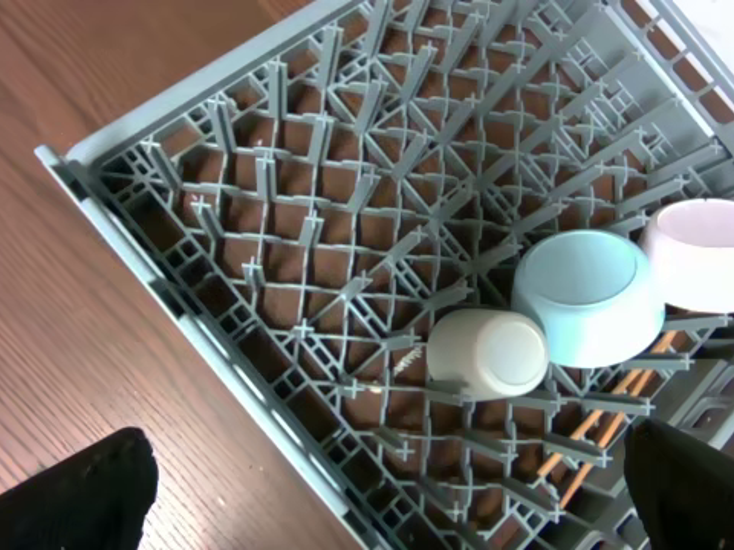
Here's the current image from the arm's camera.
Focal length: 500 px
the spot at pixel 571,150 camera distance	0.483 m
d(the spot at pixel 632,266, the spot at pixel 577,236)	0.052 m
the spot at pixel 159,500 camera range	0.384 m
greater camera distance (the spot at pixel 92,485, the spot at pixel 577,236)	the spot at pixel 577,236
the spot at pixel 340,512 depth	0.311 m
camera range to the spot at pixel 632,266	0.363 m
